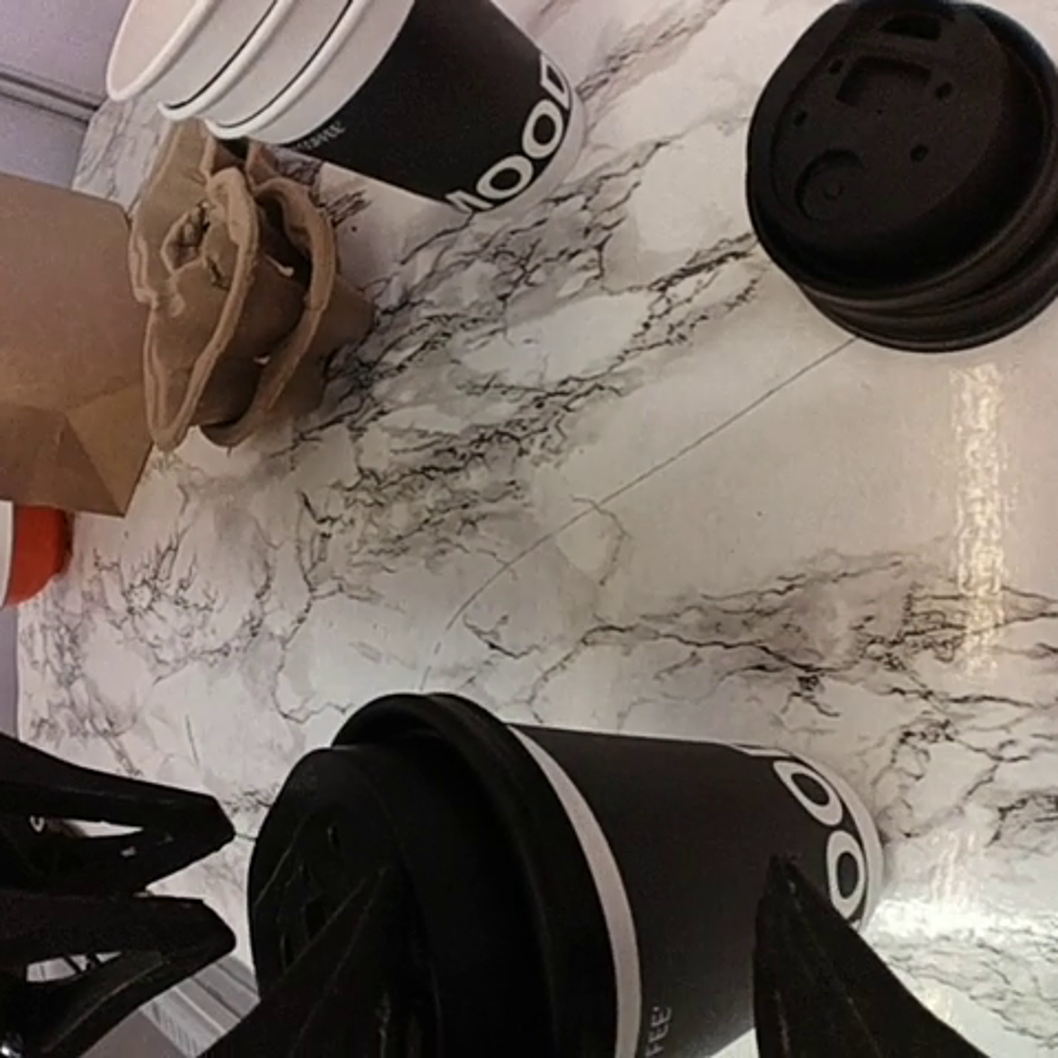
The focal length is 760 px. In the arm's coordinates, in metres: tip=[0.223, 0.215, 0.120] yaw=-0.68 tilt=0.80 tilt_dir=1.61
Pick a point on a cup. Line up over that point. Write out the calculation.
Cup: at (638, 882)
Spot straight below the gripper: (582, 907)
Offset right in the picture ≈ 0.002 m
Offset up in the picture ≈ 0.000 m
Picture right, in the arm's axes = (cos(yaw), sin(yaw)) = (cos(-0.68), sin(-0.68)) = (0.778, -0.629)
Picture up, in the arm's axes = (-sin(yaw), cos(yaw)) = (0.629, 0.778)
Move = offset right · picture right + offset up · picture up = 0.002 · (0.778, -0.629) + 0.000 · (0.629, 0.778) = (0.002, -0.001) m
Goal = tip + move = (0.223, 0.215) + (0.002, -0.001) = (0.225, 0.214) m
Length of the move = √(0.002² + (-0.001)²) = 0.002 m
Lined up to begin with (within 0.02 m)? 0.002 < 0.02, so yes
